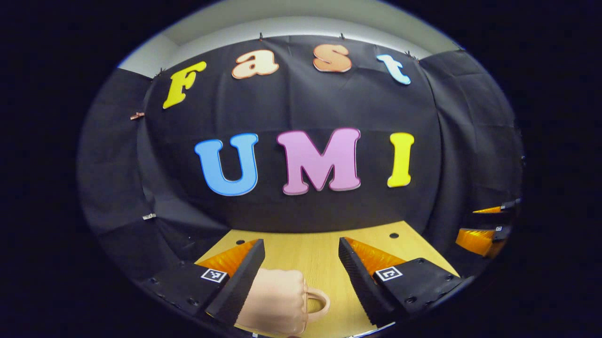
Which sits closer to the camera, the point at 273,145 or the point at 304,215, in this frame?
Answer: the point at 273,145
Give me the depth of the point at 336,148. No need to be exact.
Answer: 60 cm
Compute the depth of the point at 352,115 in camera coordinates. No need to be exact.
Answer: 57 cm
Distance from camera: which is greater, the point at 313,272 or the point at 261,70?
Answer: the point at 261,70
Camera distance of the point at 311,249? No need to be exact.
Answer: 64 cm
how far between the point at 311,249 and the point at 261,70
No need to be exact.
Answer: 103 cm
